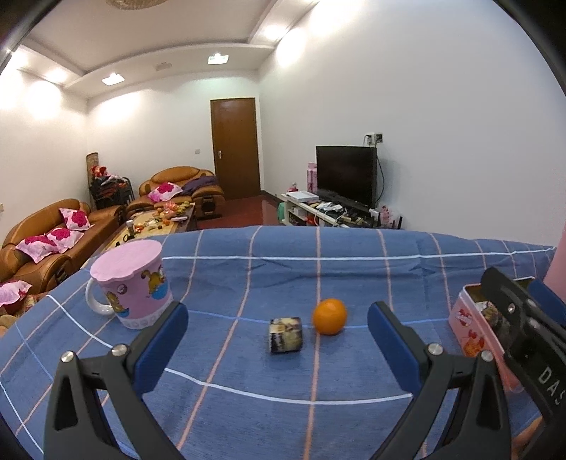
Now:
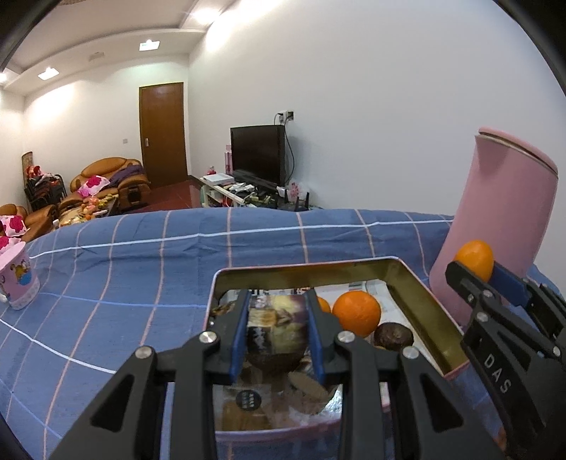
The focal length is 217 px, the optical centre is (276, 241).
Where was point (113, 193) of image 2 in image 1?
[189, 200]
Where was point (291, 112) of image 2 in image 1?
[379, 135]
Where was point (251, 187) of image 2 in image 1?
[340, 207]
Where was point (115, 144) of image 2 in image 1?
[186, 153]
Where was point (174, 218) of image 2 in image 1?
[388, 238]
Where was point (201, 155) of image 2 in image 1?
[275, 172]
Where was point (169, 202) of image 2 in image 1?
[243, 215]
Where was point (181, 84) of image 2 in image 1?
[253, 99]
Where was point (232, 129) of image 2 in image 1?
[317, 148]
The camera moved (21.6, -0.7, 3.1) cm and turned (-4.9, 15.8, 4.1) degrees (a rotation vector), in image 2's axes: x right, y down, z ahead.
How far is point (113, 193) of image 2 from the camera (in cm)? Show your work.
Match in image 1: (189, 200)
Lens distortion: too large to triangulate
Depth ~ 226.5 cm
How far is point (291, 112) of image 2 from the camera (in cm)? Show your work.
Match in image 1: (379, 135)
Lens distortion: too large to triangulate
Depth ~ 140.4 cm
